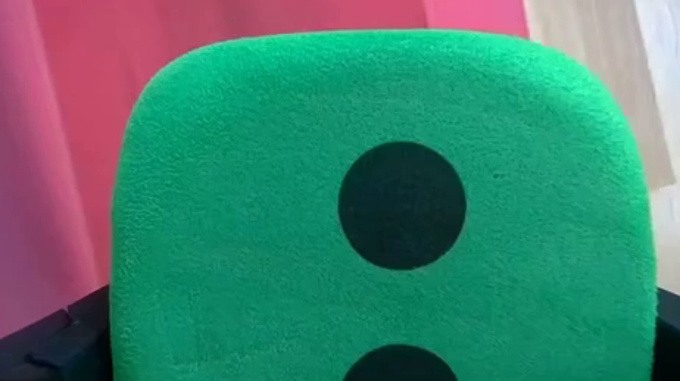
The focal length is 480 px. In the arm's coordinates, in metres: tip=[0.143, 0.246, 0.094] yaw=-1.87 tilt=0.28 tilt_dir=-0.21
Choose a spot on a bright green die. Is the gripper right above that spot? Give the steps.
Bright green die: pixel (383, 252)
Where the gripper would land: (373, 272)
Error right in the image ≈ -0.002 m
Error up in the image ≈ 0.014 m
Image right, in the arm's axes = (cos(yaw), sin(yaw)) = (cos(-1.87), sin(-1.87)) = (-0.295, -0.956)
Image up, in the arm's axes = (-sin(yaw), cos(yaw)) = (0.956, -0.295)
Move = error right · image right + error up · image up = -0.002 · (-0.295, -0.956) + 0.014 · (0.956, -0.295) = (0.014, -0.002) m
Goal = tip + move = (0.143, 0.246) + (0.014, -0.002) = (0.157, 0.244) m
Length of the move = √(0.014² + (-0.002)²) = 0.014 m
Lined up (within 0.02 m)? 0.014 < 0.02, so yes
